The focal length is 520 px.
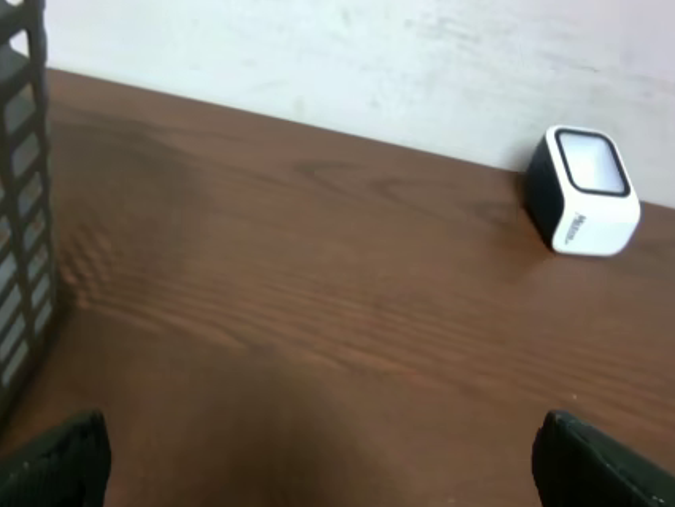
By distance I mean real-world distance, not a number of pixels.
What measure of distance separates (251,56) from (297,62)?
0.055 meters

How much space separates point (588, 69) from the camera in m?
0.576

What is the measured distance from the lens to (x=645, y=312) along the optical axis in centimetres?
50.5

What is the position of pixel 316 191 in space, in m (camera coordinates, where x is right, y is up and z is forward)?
(-0.022, 0.065, 0.545)

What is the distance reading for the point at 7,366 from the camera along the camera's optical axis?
0.266 metres

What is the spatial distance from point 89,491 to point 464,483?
300 millimetres

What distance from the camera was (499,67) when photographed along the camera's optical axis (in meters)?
0.583

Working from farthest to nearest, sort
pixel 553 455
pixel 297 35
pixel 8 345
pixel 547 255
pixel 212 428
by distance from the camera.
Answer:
1. pixel 297 35
2. pixel 547 255
3. pixel 212 428
4. pixel 8 345
5. pixel 553 455

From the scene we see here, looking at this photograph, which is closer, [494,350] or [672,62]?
[494,350]

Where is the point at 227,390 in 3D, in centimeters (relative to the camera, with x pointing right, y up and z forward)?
(-7.6, -9.4, 35.2)

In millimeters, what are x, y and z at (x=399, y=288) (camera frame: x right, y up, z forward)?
(54, -31, 461)

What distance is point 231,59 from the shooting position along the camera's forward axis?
1.979 feet

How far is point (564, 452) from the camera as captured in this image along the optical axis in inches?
3.35

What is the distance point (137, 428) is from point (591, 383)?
34.8 cm

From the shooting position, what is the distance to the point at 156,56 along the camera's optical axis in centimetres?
60.8

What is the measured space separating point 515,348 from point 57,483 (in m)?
0.408

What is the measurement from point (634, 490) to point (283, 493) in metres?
0.276

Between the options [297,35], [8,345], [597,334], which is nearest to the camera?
[8,345]

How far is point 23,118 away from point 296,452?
0.799 feet

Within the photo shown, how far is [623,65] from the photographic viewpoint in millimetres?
570

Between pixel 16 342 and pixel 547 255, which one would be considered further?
pixel 547 255

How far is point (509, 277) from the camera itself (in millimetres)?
502

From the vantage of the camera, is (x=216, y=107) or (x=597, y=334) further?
(x=216, y=107)
